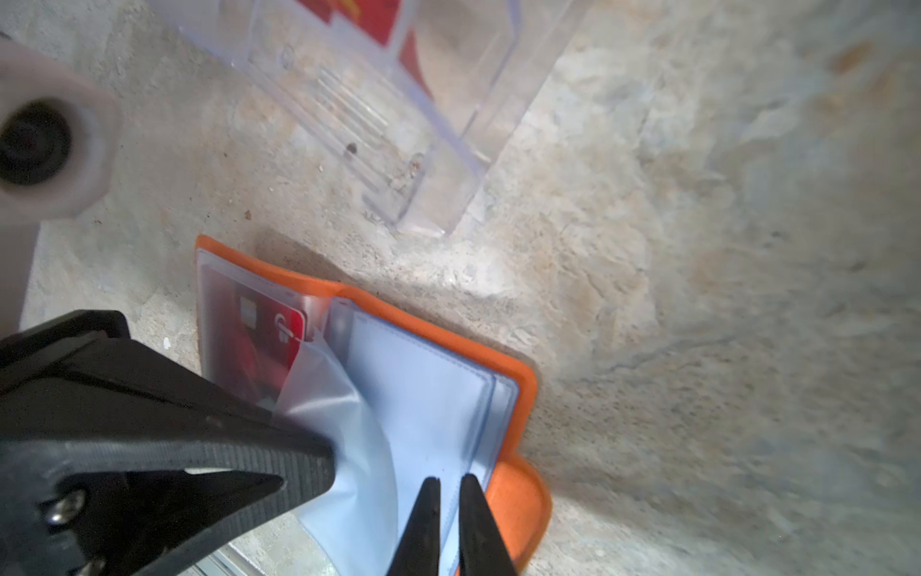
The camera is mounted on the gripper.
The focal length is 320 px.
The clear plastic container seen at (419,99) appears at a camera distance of 95 mm.
